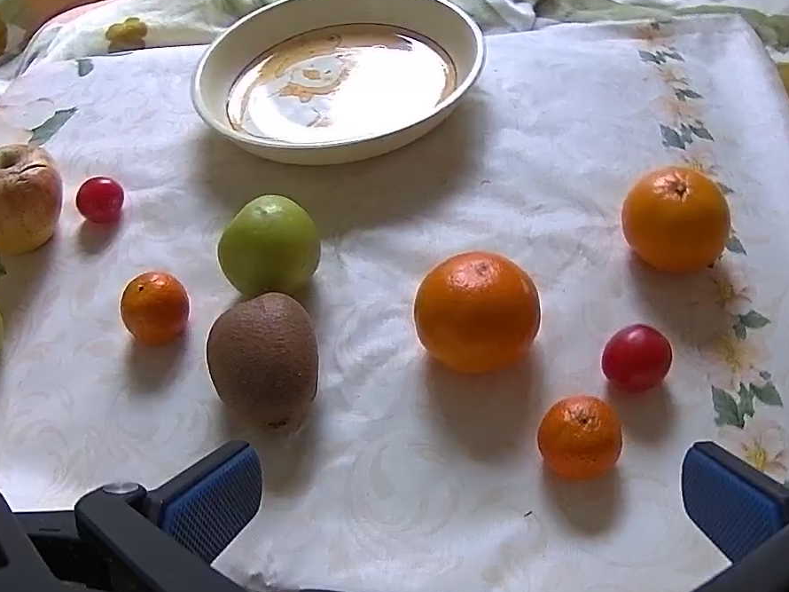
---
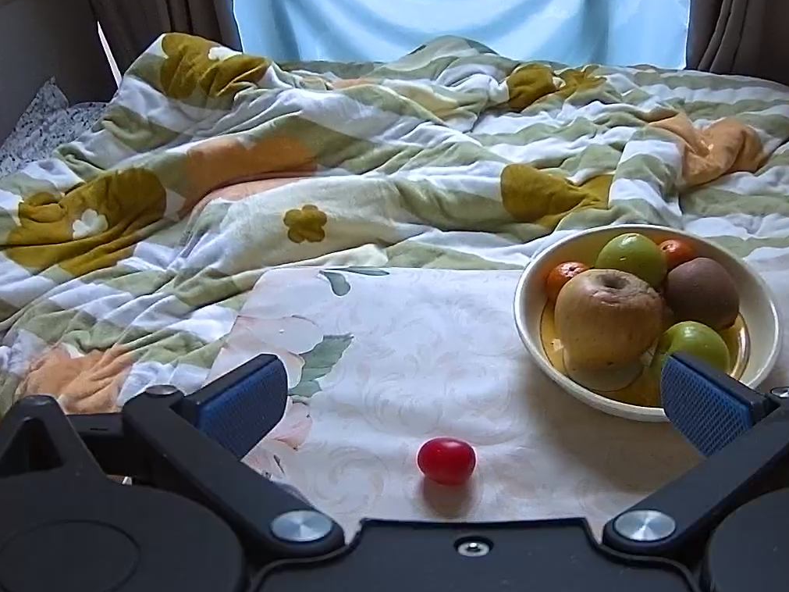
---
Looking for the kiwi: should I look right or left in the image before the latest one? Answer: left
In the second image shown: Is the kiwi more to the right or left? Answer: right
